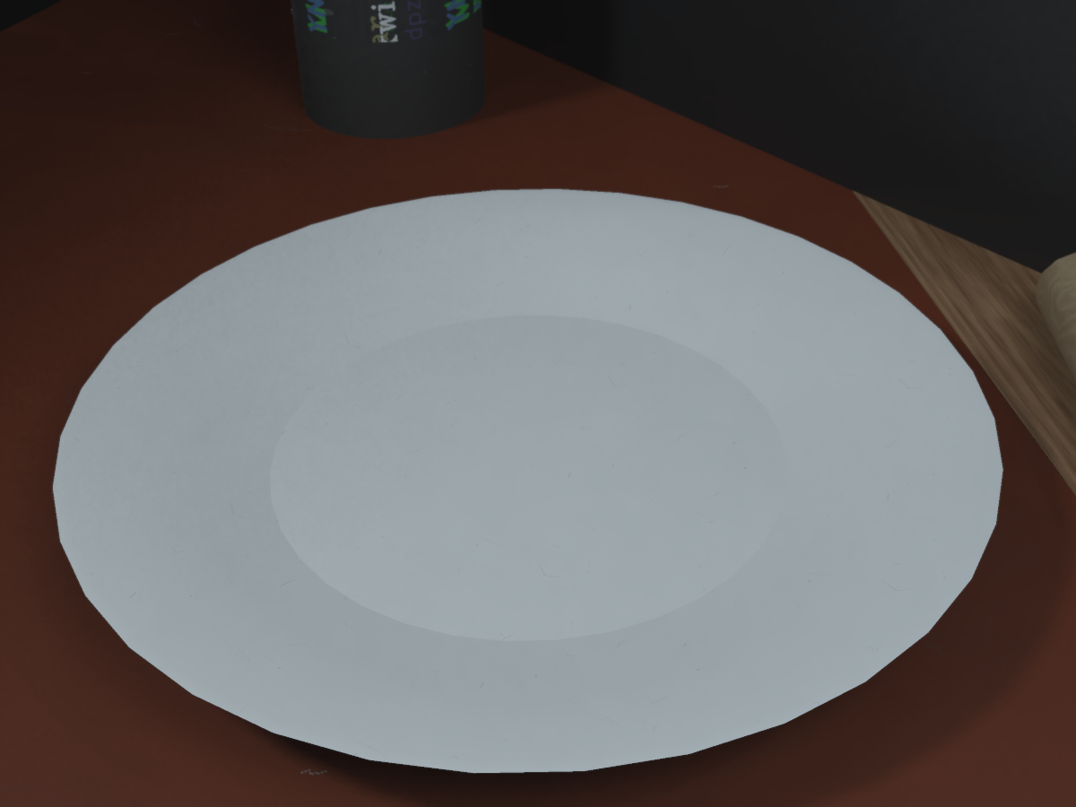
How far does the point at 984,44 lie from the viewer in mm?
437

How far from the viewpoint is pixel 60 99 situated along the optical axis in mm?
582

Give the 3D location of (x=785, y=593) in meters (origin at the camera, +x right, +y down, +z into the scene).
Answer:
(0.058, 0.045, 0.324)

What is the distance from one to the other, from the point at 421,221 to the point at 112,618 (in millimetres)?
192

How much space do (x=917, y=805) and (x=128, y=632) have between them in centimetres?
17.2

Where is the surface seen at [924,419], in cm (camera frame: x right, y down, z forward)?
(10.3, 0.4, 36.6)

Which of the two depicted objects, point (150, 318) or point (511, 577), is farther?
point (150, 318)

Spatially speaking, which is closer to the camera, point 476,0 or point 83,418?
point 83,418

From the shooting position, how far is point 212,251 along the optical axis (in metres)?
0.476

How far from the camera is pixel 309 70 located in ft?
1.787

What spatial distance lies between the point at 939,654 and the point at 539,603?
0.094 metres

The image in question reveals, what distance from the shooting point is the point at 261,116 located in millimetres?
565

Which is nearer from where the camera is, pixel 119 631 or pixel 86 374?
pixel 119 631

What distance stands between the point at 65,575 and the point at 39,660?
0.029 m

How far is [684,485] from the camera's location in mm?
364

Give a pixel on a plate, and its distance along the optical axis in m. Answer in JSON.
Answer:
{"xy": [527, 481], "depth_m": 0.367}

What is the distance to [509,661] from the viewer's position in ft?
1.020

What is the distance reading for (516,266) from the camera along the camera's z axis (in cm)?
44.4
